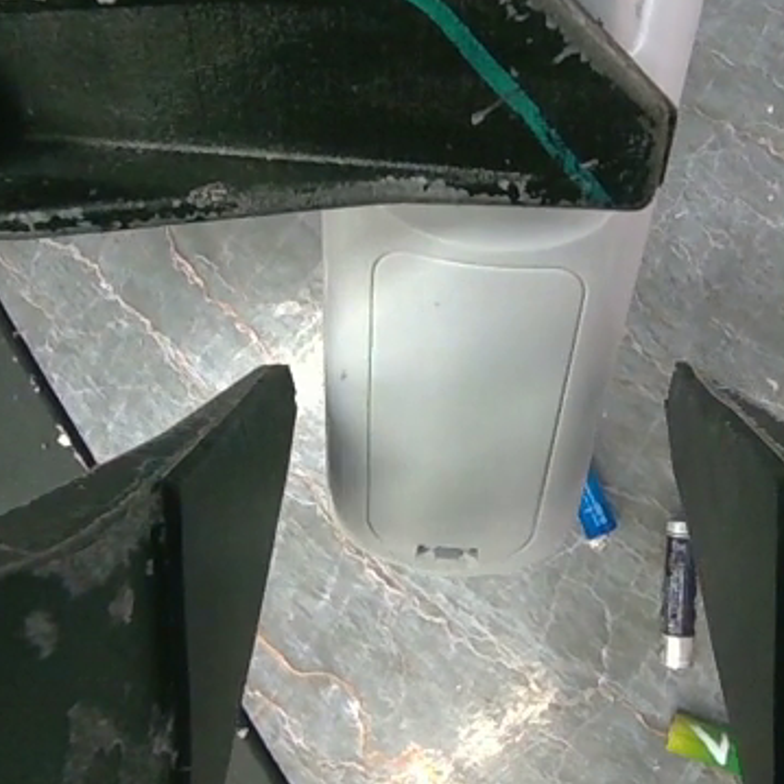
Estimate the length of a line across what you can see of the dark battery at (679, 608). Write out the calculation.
Actual span ≈ 4.3 cm
Endpoints: (679, 520), (679, 669)
Apparent span = 669 − 520 = 149 px
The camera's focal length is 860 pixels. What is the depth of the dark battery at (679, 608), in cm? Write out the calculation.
Distance from the camera = focal length × actual span ÷ apparent span = 860 × 4.3 ÷ 149 = 24.8 cm
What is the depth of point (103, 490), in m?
0.092
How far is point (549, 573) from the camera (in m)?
0.265
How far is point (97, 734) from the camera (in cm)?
7.3
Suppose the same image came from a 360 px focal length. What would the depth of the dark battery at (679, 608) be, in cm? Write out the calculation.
Distance from the camera = focal length × actual span ÷ apparent span = 360 × 4.3 ÷ 149 = 10.4 cm
